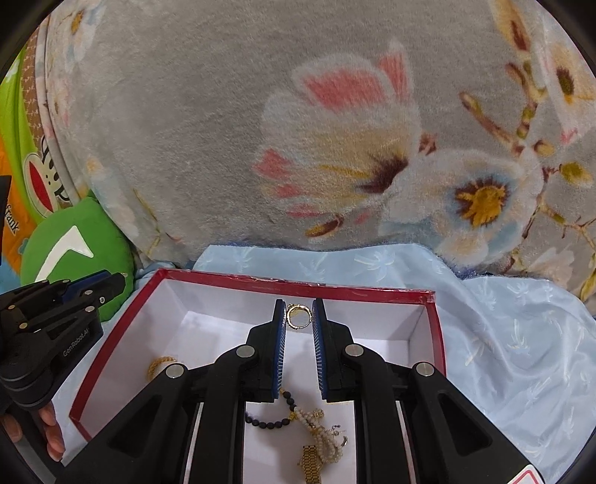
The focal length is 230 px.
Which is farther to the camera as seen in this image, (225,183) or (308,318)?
(225,183)

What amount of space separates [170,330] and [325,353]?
0.955ft

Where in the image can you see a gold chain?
[160,365]

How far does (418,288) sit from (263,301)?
0.586 feet

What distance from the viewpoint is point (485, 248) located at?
0.764 feet

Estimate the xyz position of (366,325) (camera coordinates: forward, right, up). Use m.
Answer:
(0.229, 0.071, -0.080)

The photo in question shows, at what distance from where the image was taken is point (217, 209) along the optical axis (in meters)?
0.308

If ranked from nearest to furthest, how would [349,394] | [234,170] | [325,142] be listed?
1. [349,394]
2. [325,142]
3. [234,170]

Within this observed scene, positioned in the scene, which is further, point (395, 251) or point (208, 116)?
point (395, 251)

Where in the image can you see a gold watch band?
[311,463]

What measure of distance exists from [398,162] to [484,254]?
0.186m

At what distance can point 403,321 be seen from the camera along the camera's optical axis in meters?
0.211

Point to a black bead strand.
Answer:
(278, 425)

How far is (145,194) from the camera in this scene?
29.9cm

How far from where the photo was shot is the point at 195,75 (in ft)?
0.548

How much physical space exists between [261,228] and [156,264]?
0.930ft

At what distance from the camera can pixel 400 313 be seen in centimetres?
20.4

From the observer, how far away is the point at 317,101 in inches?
6.80

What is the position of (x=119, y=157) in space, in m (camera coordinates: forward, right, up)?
(0.254, -0.278, 0.143)

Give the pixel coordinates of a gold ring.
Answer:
[298,316]

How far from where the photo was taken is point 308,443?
0.538ft

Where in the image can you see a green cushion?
(75, 245)

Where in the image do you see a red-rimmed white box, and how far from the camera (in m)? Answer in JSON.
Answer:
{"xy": [298, 285], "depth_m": 0.220}
